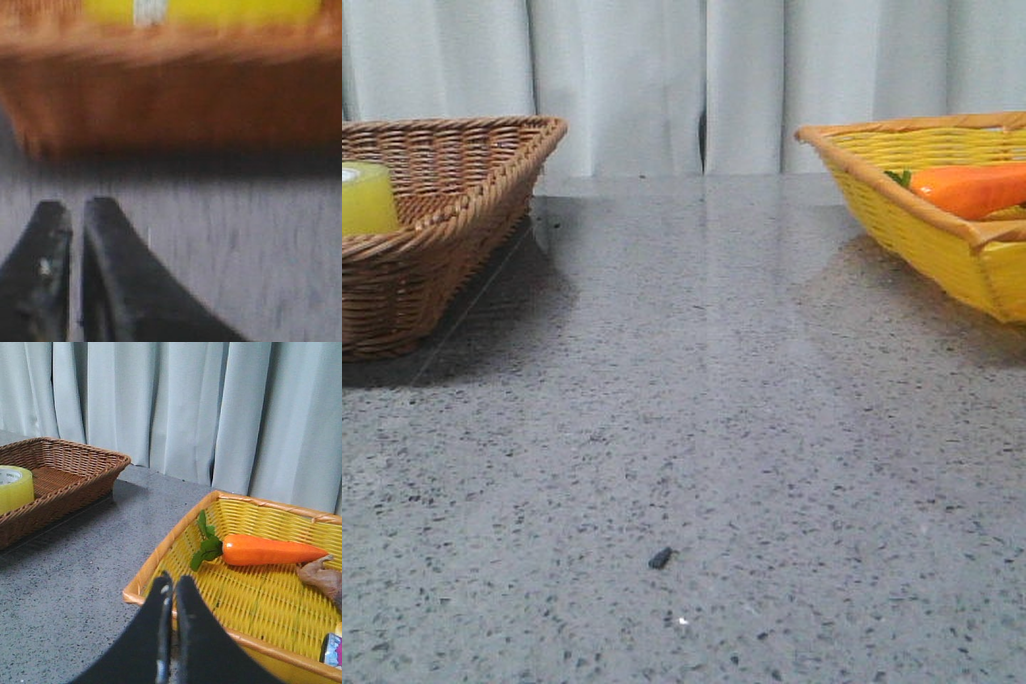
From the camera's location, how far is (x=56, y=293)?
0.081 metres

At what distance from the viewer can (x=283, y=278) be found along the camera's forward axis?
0.204 m

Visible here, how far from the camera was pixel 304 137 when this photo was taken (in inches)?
9.56

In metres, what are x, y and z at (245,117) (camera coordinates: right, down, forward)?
(0.025, -0.018, 0.224)

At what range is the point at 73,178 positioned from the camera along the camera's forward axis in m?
0.228

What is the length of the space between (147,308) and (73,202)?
0.143 meters

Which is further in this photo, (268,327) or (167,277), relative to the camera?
(268,327)

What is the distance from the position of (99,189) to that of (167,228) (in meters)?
0.028

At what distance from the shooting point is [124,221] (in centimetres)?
10.4

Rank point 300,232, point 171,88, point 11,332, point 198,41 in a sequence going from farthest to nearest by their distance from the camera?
point 300,232 > point 171,88 > point 198,41 > point 11,332

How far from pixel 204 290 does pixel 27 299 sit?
12.2 centimetres

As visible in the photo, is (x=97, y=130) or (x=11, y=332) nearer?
(x=11, y=332)

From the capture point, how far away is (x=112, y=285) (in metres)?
0.084

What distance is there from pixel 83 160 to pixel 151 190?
0.028 m

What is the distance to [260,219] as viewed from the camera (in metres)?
0.224

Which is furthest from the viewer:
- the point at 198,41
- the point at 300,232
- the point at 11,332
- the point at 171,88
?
the point at 300,232

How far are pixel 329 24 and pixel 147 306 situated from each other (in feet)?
0.450

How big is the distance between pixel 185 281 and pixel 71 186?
54 millimetres

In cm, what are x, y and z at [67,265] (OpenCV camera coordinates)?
(-1.4, 1.3, 9.0)

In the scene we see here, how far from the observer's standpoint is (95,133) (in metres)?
0.219

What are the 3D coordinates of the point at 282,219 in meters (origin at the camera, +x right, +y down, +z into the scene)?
(0.036, 0.015, 0.225)

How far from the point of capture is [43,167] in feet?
0.758

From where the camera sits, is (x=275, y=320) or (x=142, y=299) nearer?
(x=142, y=299)
